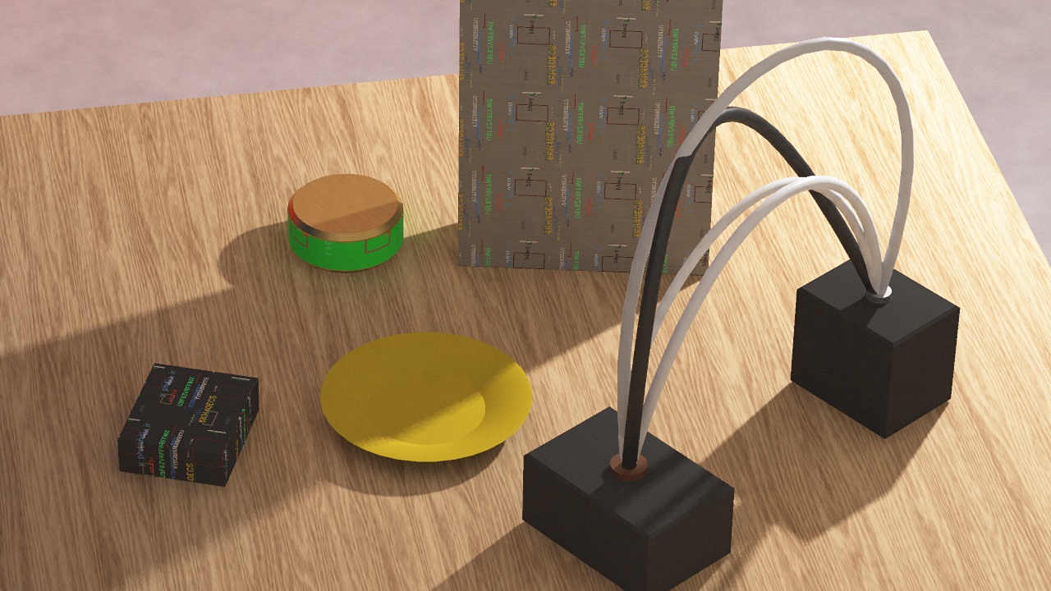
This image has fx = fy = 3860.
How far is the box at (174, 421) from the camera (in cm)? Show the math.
Real size ≈ 8.2 cm
Edges: (129, 415), (248, 433)
Size in the image = sqrt((248 - 129)^2 + (433 - 415)^2) = 120 px
Distance = focal length * real size / size in the image = 3860 * 8.2 / 120 = 263.8 cm
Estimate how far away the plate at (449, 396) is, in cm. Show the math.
Real size ≈ 14.6 cm
Edges: (320, 396), (531, 396)
Size in the image = 531 - 320 = 211 px
Distance = focal length * real size / size in the image = 3860 * 14.6 / 211 = 267.1 cm
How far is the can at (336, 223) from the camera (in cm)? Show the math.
Real size ≈ 8.3 cm
Edges: (288, 223), (402, 223)
Size in the image = 402 - 288 = 114 px
Distance = focal length * real size / size in the image = 3860 * 8.3 / 114 = 281.0 cm
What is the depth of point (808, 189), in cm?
250.3
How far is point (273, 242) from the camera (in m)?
2.85
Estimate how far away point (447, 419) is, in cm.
267.2
